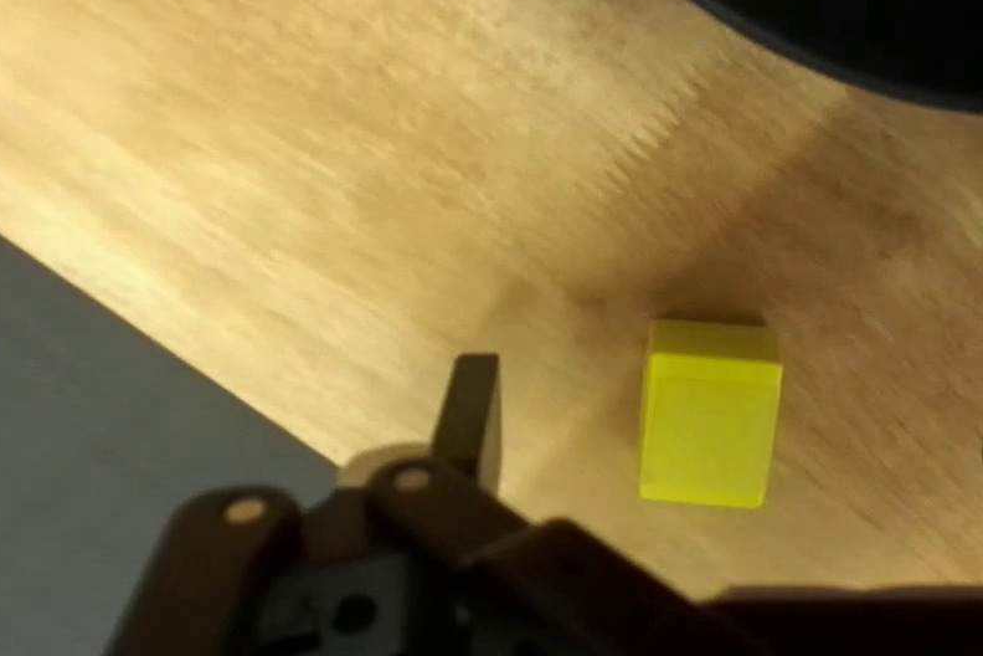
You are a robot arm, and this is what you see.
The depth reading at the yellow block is 195 mm.
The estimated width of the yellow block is 29 mm.
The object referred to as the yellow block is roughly 40 mm long.
